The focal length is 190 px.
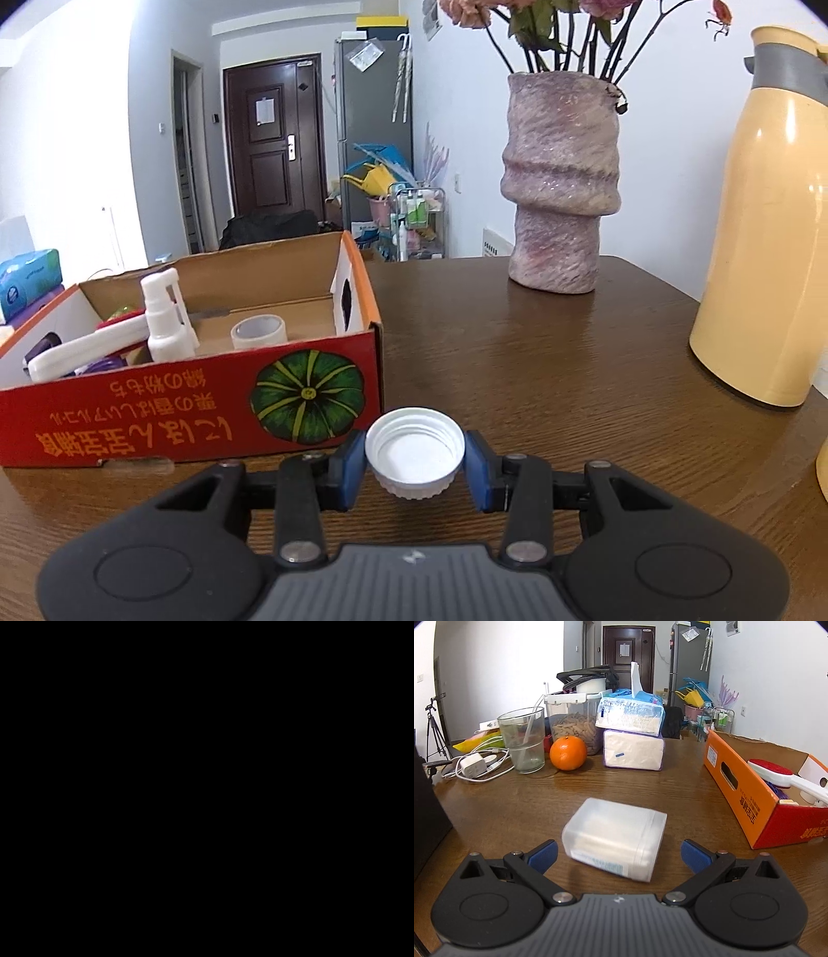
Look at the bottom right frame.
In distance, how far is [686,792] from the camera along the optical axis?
0.922 ft

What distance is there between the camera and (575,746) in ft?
1.006

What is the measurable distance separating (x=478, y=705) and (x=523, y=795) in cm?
339.0

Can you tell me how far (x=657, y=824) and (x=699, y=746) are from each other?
13.74 inches

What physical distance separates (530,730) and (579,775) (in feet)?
0.386

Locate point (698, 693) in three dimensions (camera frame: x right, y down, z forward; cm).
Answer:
(99.2, -126.4, 208.4)

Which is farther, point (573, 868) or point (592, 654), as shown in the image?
point (592, 654)

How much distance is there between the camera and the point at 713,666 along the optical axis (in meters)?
2.041

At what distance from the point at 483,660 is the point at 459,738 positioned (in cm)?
168.1

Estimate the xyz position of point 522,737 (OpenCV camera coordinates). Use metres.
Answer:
(-0.163, -0.095, 0.287)

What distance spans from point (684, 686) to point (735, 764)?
263.5 centimetres

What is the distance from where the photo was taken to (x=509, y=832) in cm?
20.5

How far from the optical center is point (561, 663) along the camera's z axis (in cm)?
199.3

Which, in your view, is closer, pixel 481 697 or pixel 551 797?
pixel 551 797

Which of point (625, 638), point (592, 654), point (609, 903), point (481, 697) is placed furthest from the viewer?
point (625, 638)

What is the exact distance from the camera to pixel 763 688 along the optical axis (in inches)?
41.55

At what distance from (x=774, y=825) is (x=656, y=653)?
4.591 m

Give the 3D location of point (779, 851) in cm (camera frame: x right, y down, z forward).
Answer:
(20.5, 7.5, 17.7)

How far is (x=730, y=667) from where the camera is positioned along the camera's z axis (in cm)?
155.1

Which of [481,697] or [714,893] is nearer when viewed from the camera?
[714,893]

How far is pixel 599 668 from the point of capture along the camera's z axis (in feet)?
1.007

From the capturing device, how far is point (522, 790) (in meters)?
0.278

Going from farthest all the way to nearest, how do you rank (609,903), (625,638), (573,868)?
(625,638), (573,868), (609,903)
